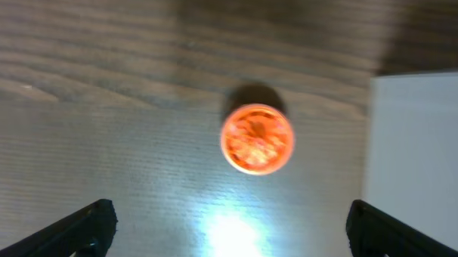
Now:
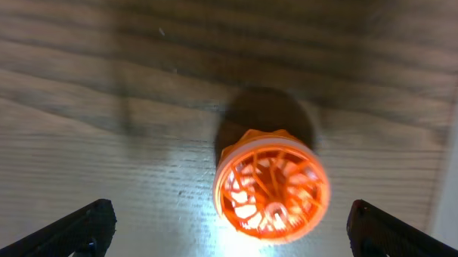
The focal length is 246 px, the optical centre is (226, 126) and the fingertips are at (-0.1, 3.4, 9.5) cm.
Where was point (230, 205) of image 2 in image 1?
[231, 148]
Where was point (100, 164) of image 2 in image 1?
[146, 128]
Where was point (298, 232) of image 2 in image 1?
[274, 165]
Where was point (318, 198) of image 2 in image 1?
[286, 142]
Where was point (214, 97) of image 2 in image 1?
[221, 85]
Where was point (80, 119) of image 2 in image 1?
[137, 97]
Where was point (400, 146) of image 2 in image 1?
[338, 116]
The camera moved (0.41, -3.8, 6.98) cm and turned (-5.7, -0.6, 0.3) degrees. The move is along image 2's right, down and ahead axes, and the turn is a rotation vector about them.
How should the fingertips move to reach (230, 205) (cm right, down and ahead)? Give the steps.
Same point in image 1: (231, 148)
Lens distortion: small
Without the rotation = (231, 148) rotated by (5.7, 0.6, -0.3) degrees = (234, 123)
Parallax in y = 123 - 205 = -82 px
Pixels from centre = 123 - 126 = -3 px
Depth = (focal length * move down - pixels from centre * move ahead) / parallax = (246 * (-3.8) - (-3) * 6.98) / (-82) = (-934.8 - (-20.94)) / (-82) = -913.86 / (-82) = 11.1 cm
Right of the camera = (x - centre x) * depth / focal length = (230 - 226) * 11.1 / 246 = 0.2 cm
Down from the camera = (y - centre y) * depth / focal length = (205 - 126) * 11.1 / 246 = 3.6 cm
Offset = (right, down, depth) - fingertips = (0.2, 3.6, 11.1) - (-0.1, 3.4, 9.5) = (0.3, 0.2, 1.6) cm
Is that point where the fingertips would close? maybe
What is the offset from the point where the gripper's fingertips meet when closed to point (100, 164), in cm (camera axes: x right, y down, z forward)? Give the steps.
Same point in image 1: (146, 128)
Lens distortion: small
Without the rotation = (146, 128) rotated by (5.7, 0.6, -0.3) degrees = (148, 104)
Parallax in y = 104 - 164 = -60 px
Pixels from centre = 104 - 126 = -22 px
Depth = (focal length * move down - pixels from centre * move ahead) / parallax = (246 * (-3.8) - (-22) * 6.98) / (-60) = (-934.8 - (-153.56)) / (-60) = -781.24 / (-60) = 13.0 cm
Right of the camera = (x - centre x) * depth / focal length = (100 - 226) * 13.0 / 246 = -6.7 cm
Down from the camera = (y - centre y) * depth / focal length = (164 - 126) * 13.0 / 246 = 2.0 cm
Offset = (right, down, depth) - fingertips = (-6.7, 2.0, 13.0) - (-0.1, 3.4, 9.5) = (-6.6, -1.4, 3.5) cm
Is that point where the fingertips would close? no
